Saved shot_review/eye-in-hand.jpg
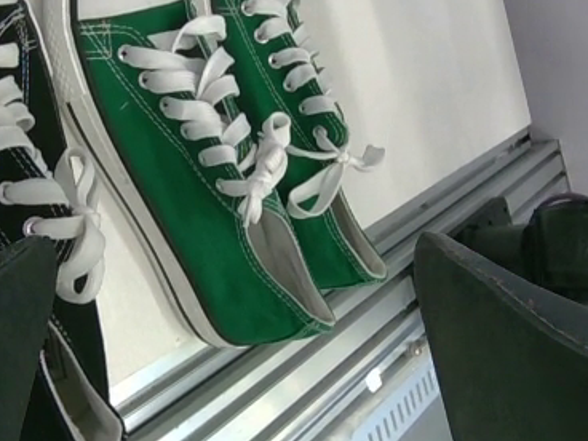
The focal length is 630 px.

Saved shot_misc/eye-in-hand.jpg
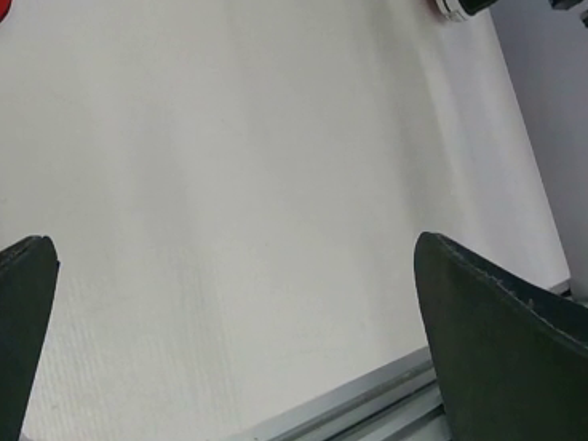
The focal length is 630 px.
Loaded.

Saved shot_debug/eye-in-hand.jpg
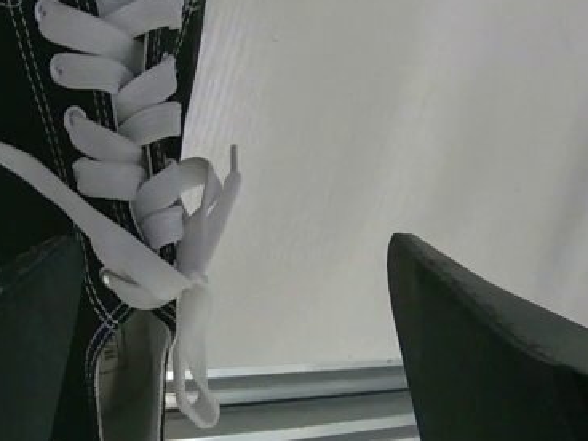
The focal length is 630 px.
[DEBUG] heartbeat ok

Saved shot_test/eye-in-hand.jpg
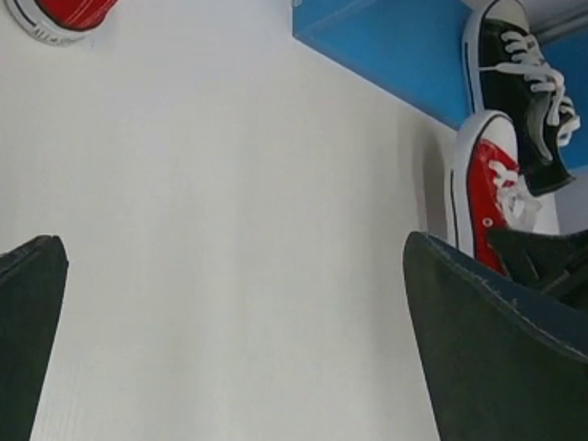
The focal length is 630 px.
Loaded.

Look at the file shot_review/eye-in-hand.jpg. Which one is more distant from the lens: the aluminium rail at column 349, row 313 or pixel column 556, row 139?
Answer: Pixel column 556, row 139
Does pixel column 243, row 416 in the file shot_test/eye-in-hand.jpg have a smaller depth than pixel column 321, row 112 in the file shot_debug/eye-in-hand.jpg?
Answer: No
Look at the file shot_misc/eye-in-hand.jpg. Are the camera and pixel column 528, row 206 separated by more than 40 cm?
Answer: Yes
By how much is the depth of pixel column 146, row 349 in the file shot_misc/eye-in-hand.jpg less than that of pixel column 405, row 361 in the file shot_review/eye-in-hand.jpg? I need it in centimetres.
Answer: 17.4 cm
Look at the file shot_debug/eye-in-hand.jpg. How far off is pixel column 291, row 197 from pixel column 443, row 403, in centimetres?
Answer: 19.4 cm
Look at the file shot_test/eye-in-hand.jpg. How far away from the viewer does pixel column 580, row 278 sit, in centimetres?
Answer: 51.8 cm
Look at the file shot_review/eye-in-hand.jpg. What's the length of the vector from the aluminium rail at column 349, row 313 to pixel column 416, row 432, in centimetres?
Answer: 13.4 cm
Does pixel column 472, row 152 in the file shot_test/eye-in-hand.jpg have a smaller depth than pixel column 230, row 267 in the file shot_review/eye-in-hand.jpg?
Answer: No
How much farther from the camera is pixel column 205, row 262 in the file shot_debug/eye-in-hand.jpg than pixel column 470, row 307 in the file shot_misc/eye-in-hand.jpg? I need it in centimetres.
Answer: 7.0 cm
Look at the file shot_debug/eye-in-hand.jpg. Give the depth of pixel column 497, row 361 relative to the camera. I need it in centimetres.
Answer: 9.0 cm
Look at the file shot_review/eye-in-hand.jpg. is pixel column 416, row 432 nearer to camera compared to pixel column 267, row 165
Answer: No
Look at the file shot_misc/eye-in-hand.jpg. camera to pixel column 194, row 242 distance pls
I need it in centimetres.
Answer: 41.3 cm
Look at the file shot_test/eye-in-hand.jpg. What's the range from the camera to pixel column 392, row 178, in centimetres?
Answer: 64.3 cm
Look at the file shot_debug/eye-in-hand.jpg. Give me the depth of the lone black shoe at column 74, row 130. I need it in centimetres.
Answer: 17.7 cm
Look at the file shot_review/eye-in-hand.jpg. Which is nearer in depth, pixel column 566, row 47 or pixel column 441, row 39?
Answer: Pixel column 441, row 39
